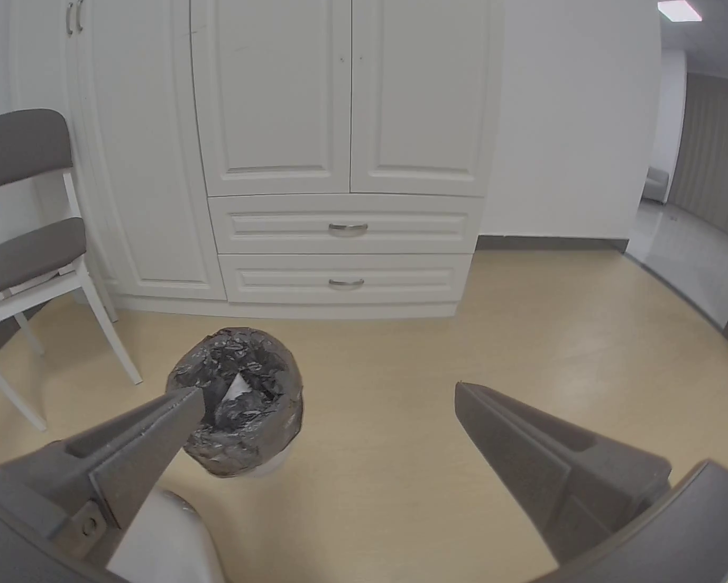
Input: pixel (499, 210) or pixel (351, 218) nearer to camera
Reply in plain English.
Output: Comparing pixel (499, 210) with pixel (351, 218), the nearer to the camera is pixel (351, 218).
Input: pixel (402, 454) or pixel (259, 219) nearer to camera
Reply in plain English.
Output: Comparing pixel (402, 454) with pixel (259, 219), the nearer to the camera is pixel (402, 454).
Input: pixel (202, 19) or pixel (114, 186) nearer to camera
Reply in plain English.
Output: Comparing pixel (202, 19) with pixel (114, 186), the nearer to the camera is pixel (202, 19).
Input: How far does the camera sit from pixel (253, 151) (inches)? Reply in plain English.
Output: The scene depth at pixel (253, 151) is 23.5in.
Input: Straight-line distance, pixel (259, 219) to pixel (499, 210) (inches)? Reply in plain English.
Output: The segment joining pixel (259, 219) and pixel (499, 210) has a length of 47.6in.
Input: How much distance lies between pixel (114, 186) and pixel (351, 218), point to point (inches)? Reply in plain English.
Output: Going straight from pixel (114, 186) to pixel (351, 218) covers 29.1in.
